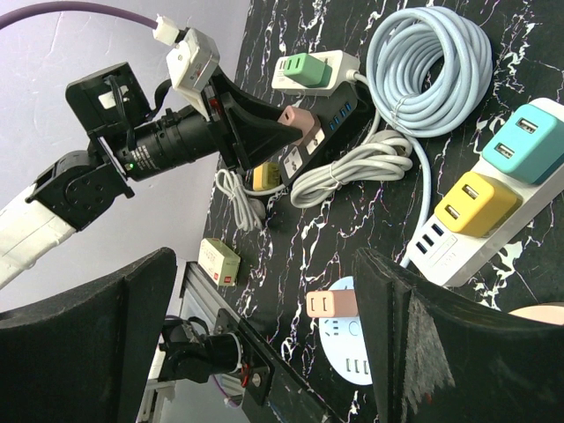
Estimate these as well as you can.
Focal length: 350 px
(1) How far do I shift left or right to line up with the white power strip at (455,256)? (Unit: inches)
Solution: Seen from the wrist camera, the white power strip at (455,256) is offset from the fingertips by 5.8 inches to the right.
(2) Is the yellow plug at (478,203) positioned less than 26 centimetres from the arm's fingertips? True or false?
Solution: True.
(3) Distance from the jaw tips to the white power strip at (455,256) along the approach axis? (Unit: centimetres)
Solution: The forward offset of the white power strip at (455,256) from the gripper's fingertips along the gripper's pointing direction is 6.7 centimetres.
